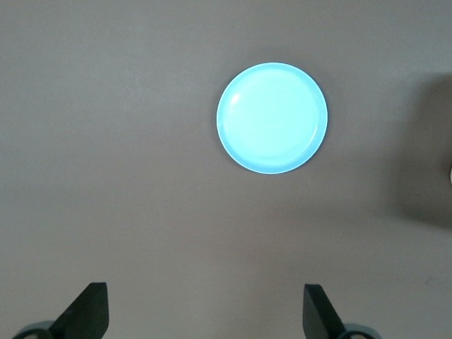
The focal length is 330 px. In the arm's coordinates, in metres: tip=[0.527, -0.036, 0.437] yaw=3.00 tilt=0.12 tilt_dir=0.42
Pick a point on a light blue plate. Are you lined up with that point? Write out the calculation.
Light blue plate: pixel (271, 118)
Going straight down, the gripper lands at: (244, 175)
Error right in the picture ≈ 0.047 m
Error up in the picture ≈ 0.100 m
Picture right, in the arm's axes = (cos(yaw), sin(yaw)) = (cos(3.00), sin(3.00)) = (-0.990, 0.141)
Picture up, in the arm's axes = (-sin(yaw), cos(yaw)) = (-0.141, -0.990)
Move = error right × picture right + error up × picture up = 0.047 × (-0.990, 0.141) + 0.100 × (-0.141, -0.990) = (-0.061, -0.092) m
Goal = tip + move = (0.527, -0.036) + (-0.061, -0.092) = (0.466, -0.128) m
Length of the move = √((-0.061)² + (-0.092)²) = 0.110 m
Lined up (within 0.02 m)? 0.110 ≥ 0.02, so no
